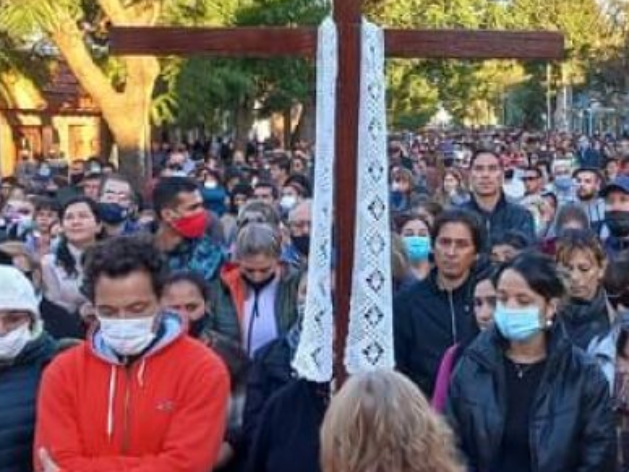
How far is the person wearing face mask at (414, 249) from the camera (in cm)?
665.6
